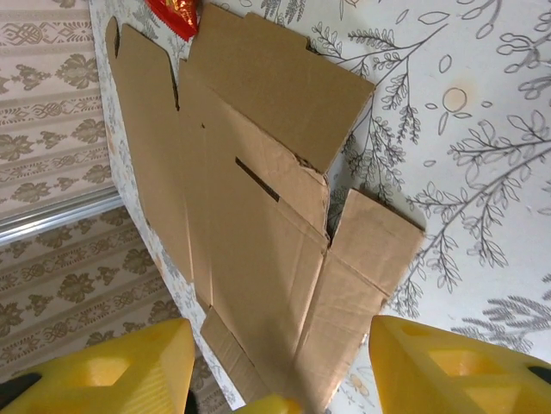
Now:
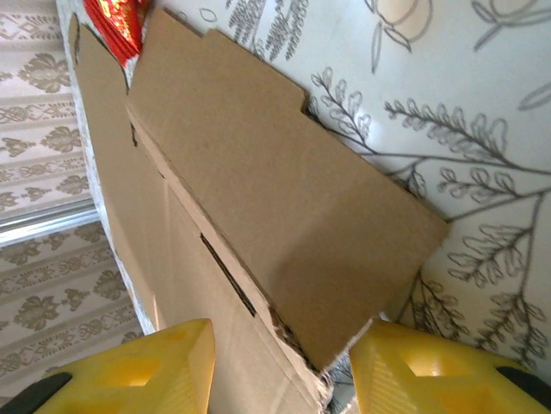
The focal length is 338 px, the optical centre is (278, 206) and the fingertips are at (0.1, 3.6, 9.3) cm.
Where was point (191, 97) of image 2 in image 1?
[239, 55]
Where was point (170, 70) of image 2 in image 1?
[220, 40]
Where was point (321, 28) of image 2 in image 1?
[315, 0]
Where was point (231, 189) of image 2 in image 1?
[267, 100]
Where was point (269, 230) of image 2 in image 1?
[293, 115]
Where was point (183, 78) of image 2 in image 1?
[230, 44]
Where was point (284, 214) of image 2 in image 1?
[302, 104]
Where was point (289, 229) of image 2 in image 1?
[306, 112]
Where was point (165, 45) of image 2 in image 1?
[215, 26]
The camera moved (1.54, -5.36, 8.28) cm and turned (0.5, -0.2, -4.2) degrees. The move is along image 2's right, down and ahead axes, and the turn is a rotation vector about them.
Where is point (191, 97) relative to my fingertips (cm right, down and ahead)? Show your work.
Match in image 1: (239, 55)
Lens distortion: small
With the camera's turn undone = (239, 55) rotated by (-0.5, 0.2, 4.2) degrees = (251, 56)
Disparity in x = 251 - 191 = 60 px
Pixels from centre = 251 - 278 = -27 px
Depth = (focal length * move right - pixels from centre * move ahead) / disparity = (338 * 1.54 - (-27) * 8.28) / 60 = (520.52 - (-223.56)) / 60 = 744.08 / 60 = 12.4 cm
Right of the camera = (x - centre x) * depth / focal length = (191 - 278) * 12.4 / 338 = -3.2 cm
Down from the camera = (y - centre y) * depth / focal length = (97 - 206) * 12.4 / 338 = -4.0 cm
Offset = (right, down, depth) - fingertips = (-3.2, -4.0, 12.4) - (0.1, 3.6, 9.3) = (-3.3, -7.6, 3.1) cm
Between the fingers? no
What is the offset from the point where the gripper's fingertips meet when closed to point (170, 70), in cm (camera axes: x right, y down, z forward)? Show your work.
Match in image 1: (220, 40)
Lens distortion: small
With the camera's turn undone = (220, 40) rotated by (-0.5, 0.2, 4.2) degrees = (234, 40)
Disparity in x = 234 - 170 = 64 px
Pixels from centre = 234 - 278 = -44 px
Depth = (focal length * move right - pixels from centre * move ahead) / disparity = (338 * 1.54 - (-44) * 8.28) / 64 = (520.52 - (-364.32)) / 64 = 884.84 / 64 = 13.8 cm
Right of the camera = (x - centre x) * depth / focal length = (170 - 278) * 13.8 / 338 = -4.4 cm
Down from the camera = (y - centre y) * depth / focal length = (70 - 206) * 13.8 / 338 = -5.6 cm
Offset = (right, down, depth) - fingertips = (-4.4, -5.6, 13.8) - (0.1, 3.6, 9.3) = (-4.5, -9.2, 4.5) cm
Between the fingers? no
